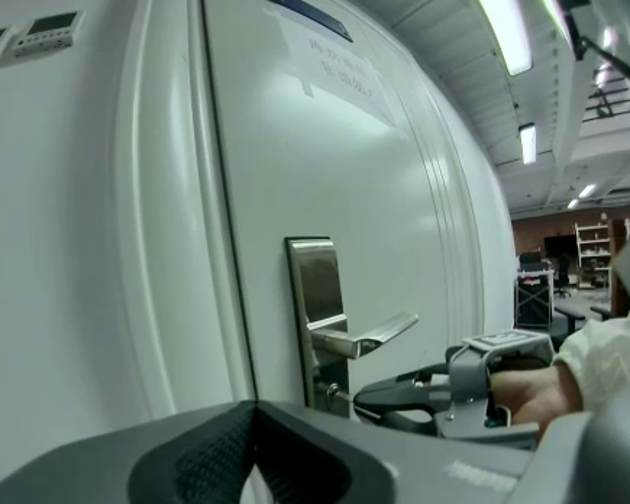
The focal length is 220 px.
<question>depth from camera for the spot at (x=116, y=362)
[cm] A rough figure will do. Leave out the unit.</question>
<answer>11</answer>
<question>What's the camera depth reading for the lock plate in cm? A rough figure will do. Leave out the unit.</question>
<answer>25</answer>
